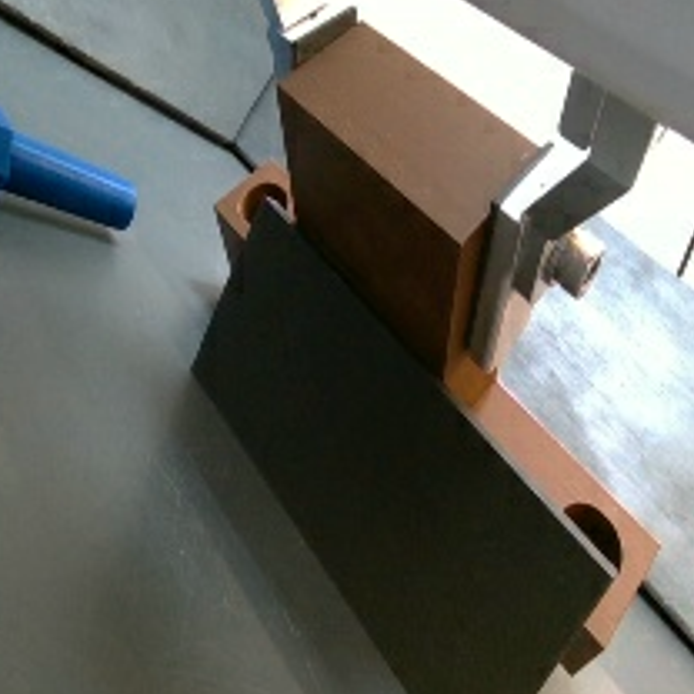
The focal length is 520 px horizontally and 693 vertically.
### From where this photo was taken, how far away is the blue peg @ x=38, y=165?
It's roughly 171 millimeters from the lens.

### Could you estimate how far the dark flat plate @ x=368, y=505 is from the camera?
The depth is 133 millimeters.

### Assess if the surface at x=11, y=522 is at a larger distance from the camera than the surface at x=328, y=338. Return a boolean.
False

### How far apart are the dark flat plate @ x=368, y=505 and the blue peg @ x=38, y=165 in real space, point to point?
About 134 millimeters apart.

### which is nearer, the surface at x=228, y=21 or the surface at x=642, y=368
That's the surface at x=642, y=368.

### In this picture, how far from the camera is the surface at x=205, y=208?
It's roughly 313 millimeters from the lens.

